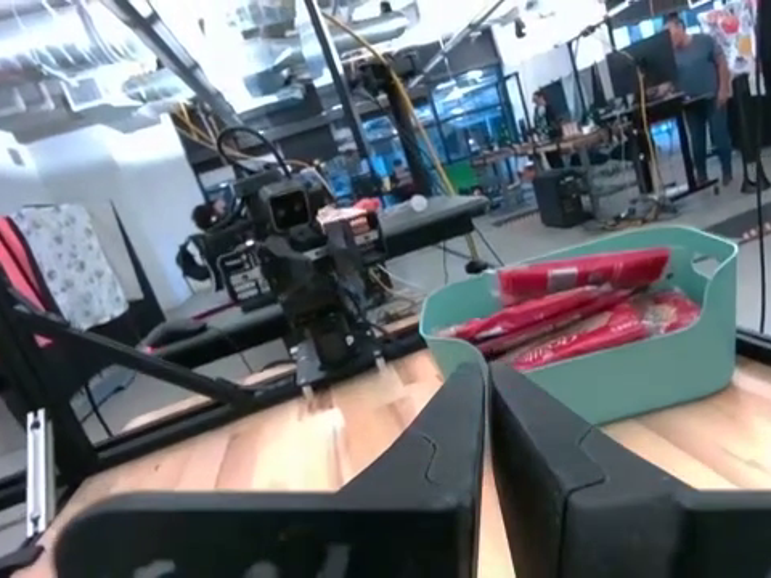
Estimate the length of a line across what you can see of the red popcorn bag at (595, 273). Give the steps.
Physical span: about 15.7 cm
Edge pixels: (500, 286), (666, 264)
Span in the image = sqrt((666 - 500)^2 + (286 - 264)^2) = 167 px
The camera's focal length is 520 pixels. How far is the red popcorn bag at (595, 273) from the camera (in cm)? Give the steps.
Depth = focal length * physical span / span in the image = 520 * 15.7 / 167 = 48.9 cm
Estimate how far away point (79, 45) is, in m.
3.768
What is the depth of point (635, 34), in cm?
387.8
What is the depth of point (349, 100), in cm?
100.8
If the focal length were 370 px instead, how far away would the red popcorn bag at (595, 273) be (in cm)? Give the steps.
Depth = focal length * physical span / span in the image = 370 * 15.7 / 167 = 34.8 cm
